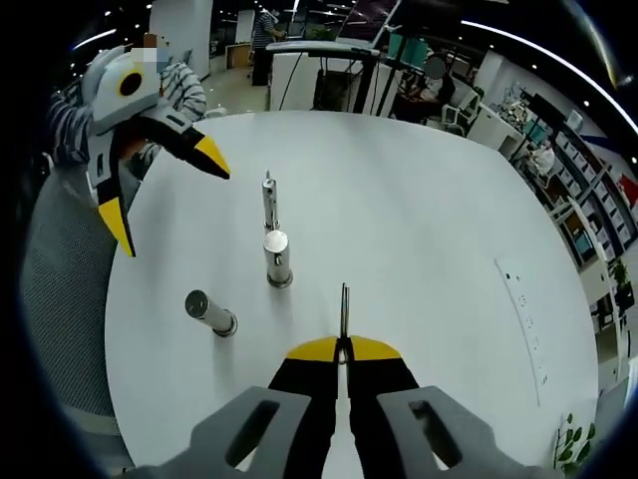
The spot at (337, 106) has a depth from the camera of 82 inches.
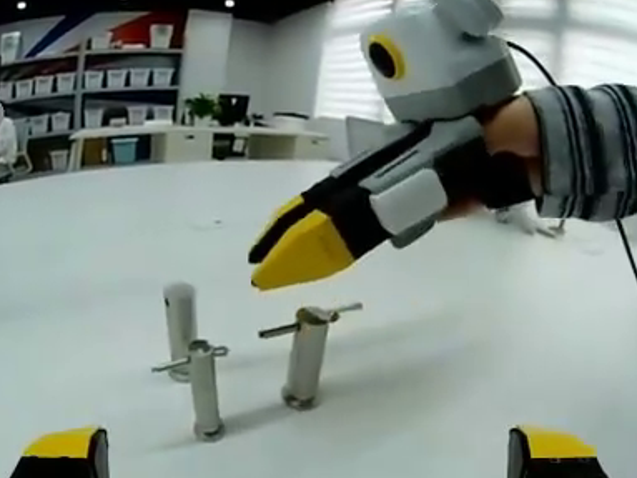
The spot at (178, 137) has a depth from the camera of 103 inches.
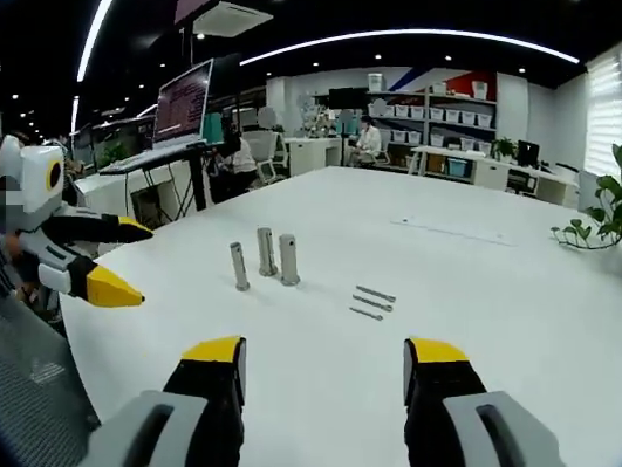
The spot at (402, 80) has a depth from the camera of 151 inches.
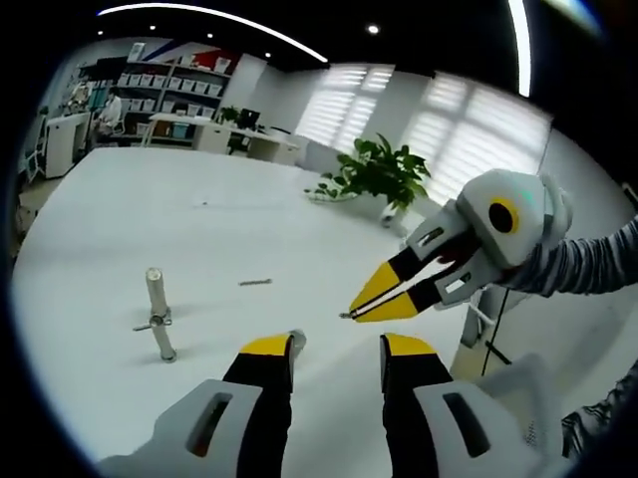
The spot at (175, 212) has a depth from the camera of 14 inches.
